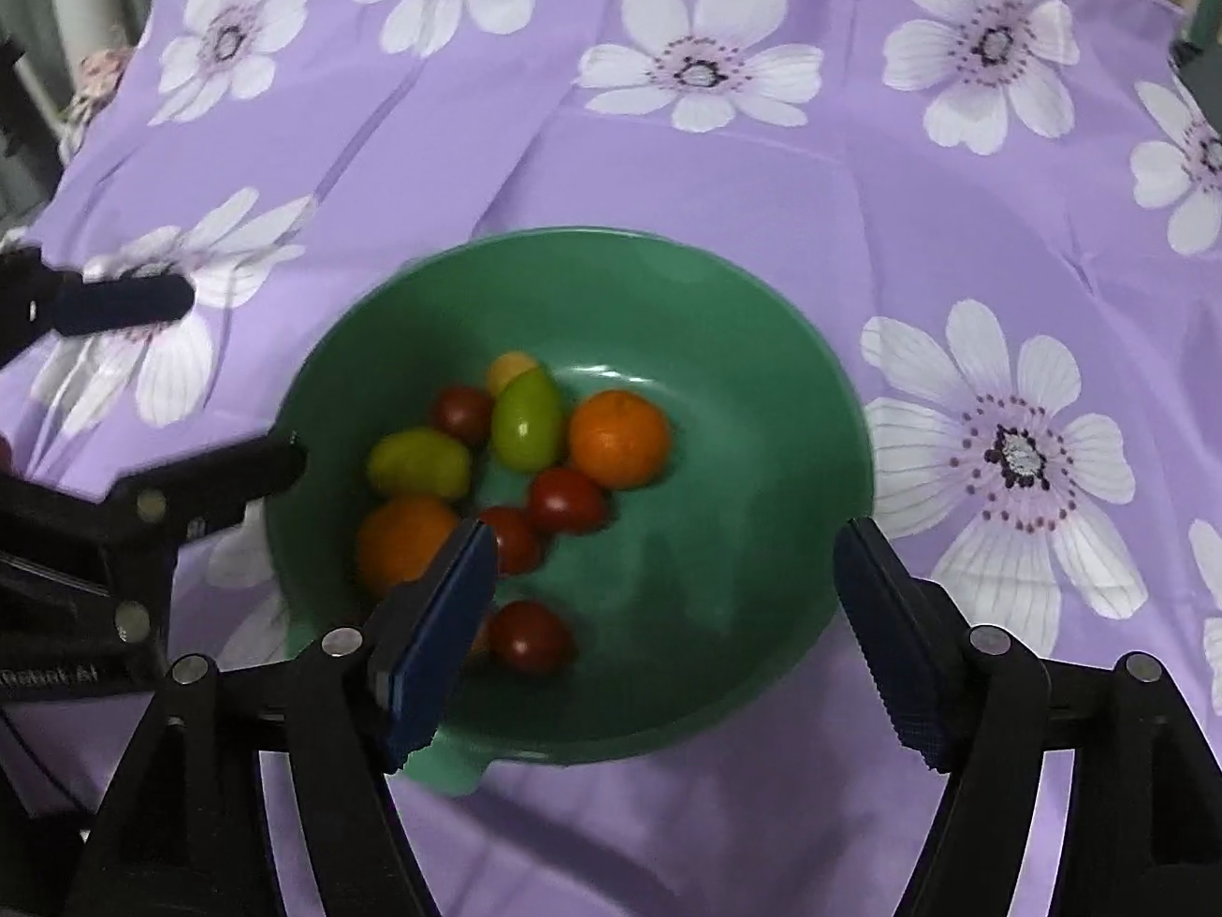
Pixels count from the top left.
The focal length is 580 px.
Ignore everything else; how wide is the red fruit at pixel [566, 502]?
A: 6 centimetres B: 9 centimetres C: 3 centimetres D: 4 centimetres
C: 3 centimetres
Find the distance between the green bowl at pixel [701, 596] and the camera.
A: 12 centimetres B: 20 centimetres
B: 20 centimetres
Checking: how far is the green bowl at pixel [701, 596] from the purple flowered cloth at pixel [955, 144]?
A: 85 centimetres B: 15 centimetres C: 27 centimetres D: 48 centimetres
D: 48 centimetres
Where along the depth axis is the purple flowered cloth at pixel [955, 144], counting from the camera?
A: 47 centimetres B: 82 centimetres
A: 47 centimetres
